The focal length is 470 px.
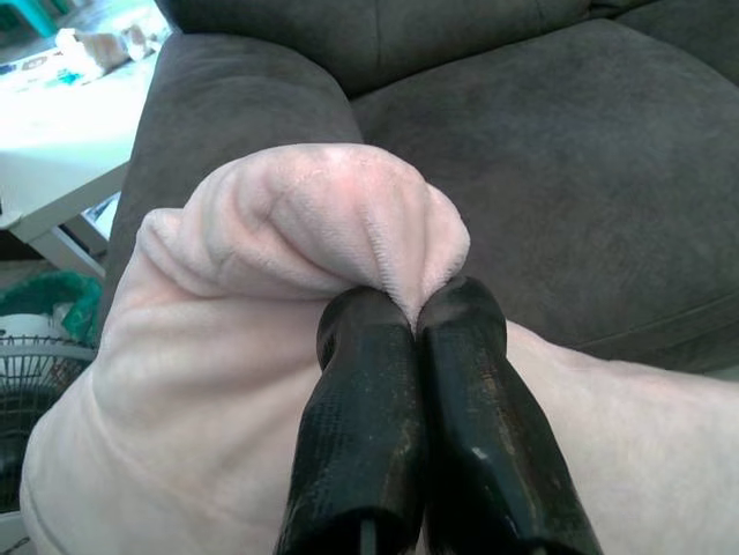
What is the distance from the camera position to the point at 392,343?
72 millimetres

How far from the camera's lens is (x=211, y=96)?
551mm

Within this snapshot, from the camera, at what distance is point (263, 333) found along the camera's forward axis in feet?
0.385

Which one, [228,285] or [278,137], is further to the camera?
[278,137]

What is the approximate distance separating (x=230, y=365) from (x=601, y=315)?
0.433 m

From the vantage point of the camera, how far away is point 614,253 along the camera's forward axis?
471 mm

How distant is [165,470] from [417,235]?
102 millimetres

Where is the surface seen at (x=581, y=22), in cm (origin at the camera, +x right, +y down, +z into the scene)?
(35.8, -42.8, 78.6)

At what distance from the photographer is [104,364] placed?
14.1 centimetres

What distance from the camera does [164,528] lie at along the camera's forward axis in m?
0.135

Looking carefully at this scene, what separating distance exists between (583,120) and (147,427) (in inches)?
23.09

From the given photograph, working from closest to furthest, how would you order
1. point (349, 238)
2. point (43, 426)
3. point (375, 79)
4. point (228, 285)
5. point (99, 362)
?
1. point (349, 238)
2. point (228, 285)
3. point (99, 362)
4. point (43, 426)
5. point (375, 79)

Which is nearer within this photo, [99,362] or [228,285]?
[228,285]

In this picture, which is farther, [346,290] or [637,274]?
[637,274]

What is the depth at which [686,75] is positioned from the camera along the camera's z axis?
600mm

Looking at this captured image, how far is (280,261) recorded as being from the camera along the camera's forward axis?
3.82 inches

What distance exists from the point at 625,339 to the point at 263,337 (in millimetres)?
464

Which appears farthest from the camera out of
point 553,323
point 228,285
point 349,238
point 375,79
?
point 375,79

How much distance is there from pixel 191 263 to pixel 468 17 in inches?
29.19

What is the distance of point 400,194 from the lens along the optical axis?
0.095m

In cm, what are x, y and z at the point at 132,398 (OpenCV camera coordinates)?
(-6.8, 3.5, 13.3)

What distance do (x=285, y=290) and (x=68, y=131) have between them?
3.861 feet

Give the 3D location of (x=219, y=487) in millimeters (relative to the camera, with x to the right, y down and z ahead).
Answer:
(-42, 59, 131)
